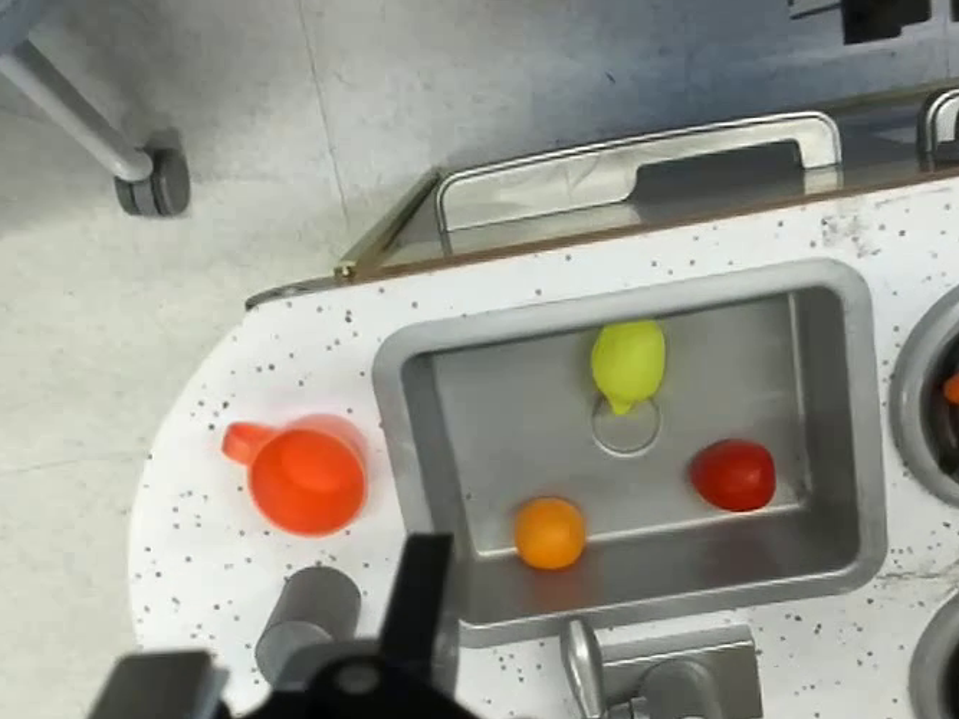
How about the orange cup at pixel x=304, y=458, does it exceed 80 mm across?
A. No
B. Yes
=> A
